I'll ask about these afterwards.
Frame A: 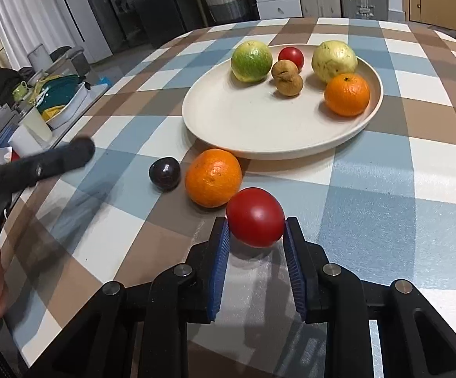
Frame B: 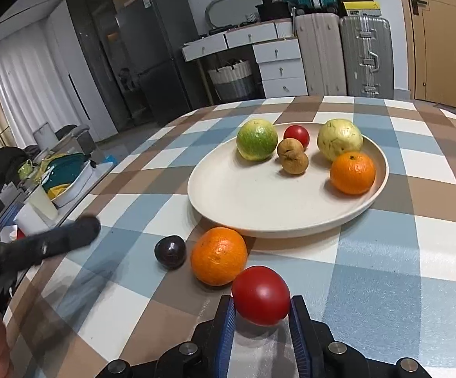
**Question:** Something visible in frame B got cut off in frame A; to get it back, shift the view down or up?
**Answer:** up

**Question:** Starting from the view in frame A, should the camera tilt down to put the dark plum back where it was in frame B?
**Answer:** no

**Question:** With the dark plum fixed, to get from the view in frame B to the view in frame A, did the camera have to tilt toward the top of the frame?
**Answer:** no

